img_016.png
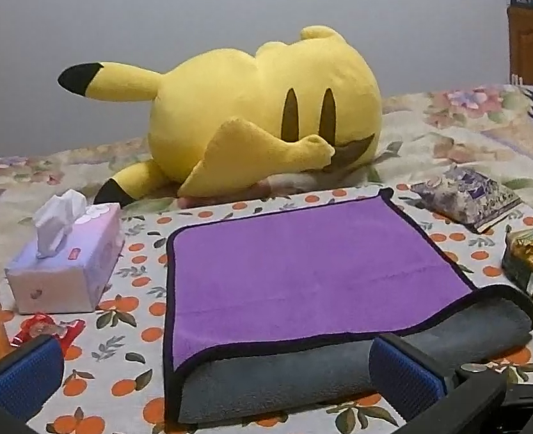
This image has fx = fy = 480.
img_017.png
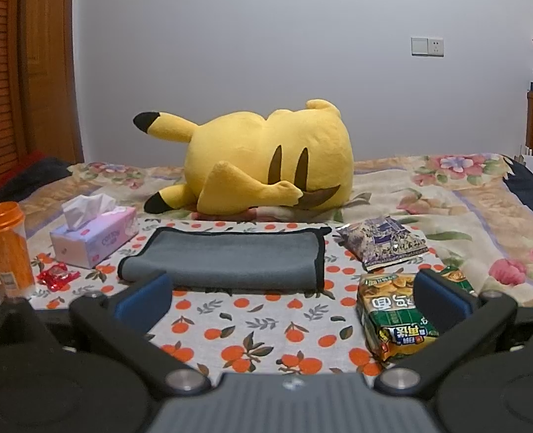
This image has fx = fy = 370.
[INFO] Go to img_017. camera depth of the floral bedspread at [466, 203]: 0.776 meters
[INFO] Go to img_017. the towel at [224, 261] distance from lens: 0.556 meters
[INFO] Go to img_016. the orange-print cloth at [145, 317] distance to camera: 0.442 meters
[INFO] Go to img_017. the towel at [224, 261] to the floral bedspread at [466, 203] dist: 0.587 meters
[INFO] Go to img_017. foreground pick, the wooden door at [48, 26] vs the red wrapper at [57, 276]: The red wrapper
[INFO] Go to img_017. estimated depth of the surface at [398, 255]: 0.542 meters
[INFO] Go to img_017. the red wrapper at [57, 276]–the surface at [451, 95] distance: 1.823 meters
